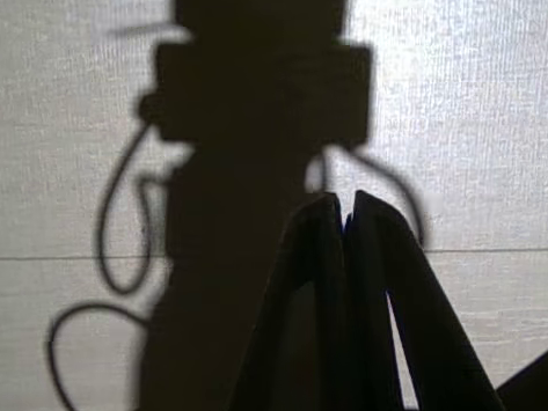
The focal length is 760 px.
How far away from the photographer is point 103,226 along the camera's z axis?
48.9 centimetres

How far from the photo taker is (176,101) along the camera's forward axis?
46.6cm

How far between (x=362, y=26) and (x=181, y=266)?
0.622 ft

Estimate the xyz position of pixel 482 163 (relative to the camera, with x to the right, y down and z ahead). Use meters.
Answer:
(0.130, -0.026, 0.473)

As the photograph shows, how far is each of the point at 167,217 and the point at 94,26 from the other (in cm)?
12.4

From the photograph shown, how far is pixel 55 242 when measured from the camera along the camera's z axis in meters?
0.493

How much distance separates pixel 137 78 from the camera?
46.3 centimetres

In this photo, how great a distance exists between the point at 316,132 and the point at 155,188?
0.353ft

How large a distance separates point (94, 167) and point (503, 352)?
11.71 inches

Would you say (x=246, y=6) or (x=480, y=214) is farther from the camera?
(x=480, y=214)

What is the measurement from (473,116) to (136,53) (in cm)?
20.8

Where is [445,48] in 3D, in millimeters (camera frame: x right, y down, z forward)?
(102, -93, 454)

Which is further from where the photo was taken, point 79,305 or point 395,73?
point 79,305

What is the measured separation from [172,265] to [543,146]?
247 mm

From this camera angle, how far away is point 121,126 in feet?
1.547

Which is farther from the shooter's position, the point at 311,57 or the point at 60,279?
the point at 60,279

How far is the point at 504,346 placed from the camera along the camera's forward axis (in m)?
0.506

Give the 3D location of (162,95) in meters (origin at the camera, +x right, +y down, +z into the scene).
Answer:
(-0.068, -0.067, 0.466)

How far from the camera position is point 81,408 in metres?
0.527

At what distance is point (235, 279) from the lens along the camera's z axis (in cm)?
49.7

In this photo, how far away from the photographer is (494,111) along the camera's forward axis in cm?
46.4
